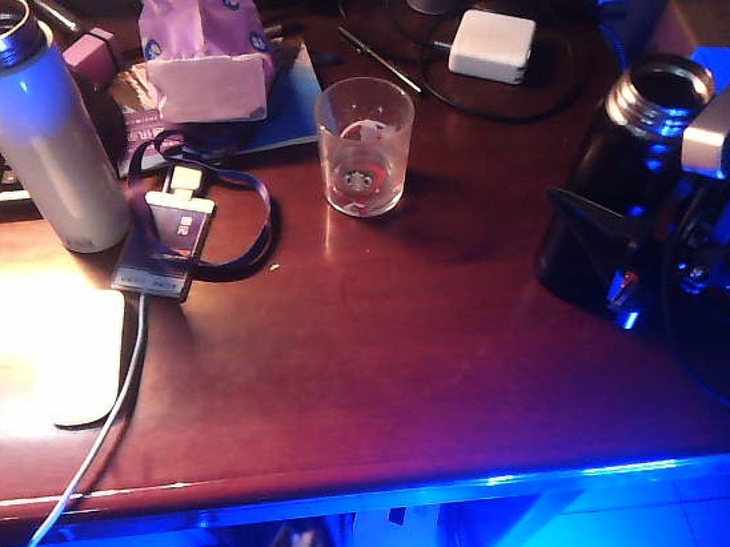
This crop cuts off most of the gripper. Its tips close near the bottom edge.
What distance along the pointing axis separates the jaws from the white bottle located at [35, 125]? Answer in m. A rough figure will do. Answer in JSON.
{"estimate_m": 0.34}
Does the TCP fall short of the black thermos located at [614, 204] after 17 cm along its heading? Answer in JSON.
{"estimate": true}
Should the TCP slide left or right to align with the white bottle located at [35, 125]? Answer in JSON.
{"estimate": "left"}
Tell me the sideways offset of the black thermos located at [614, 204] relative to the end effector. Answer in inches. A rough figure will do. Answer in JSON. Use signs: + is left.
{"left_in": -7}
